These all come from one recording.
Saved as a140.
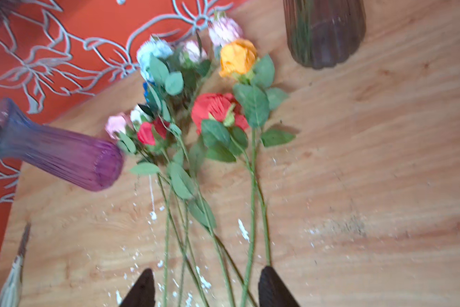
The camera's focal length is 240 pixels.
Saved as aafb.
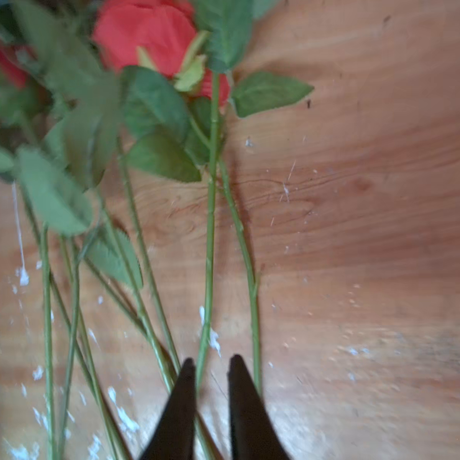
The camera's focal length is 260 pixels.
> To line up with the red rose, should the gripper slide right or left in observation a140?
left
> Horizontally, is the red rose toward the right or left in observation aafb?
left
